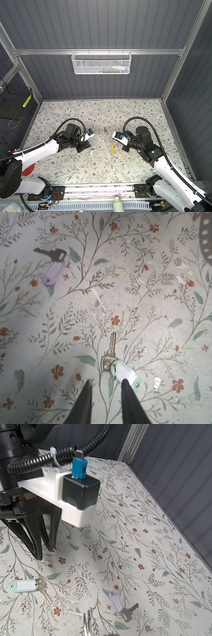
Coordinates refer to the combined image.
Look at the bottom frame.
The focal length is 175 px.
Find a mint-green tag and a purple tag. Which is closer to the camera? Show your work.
Mint-green tag: at (23, 586), depth ≈ 31.4 cm
Purple tag: at (115, 602), depth ≈ 35.4 cm
Depths: 31.4 < 35.4
Answer: mint-green tag
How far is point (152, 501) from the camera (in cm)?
67.4
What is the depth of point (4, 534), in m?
0.369
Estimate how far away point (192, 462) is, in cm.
58.6
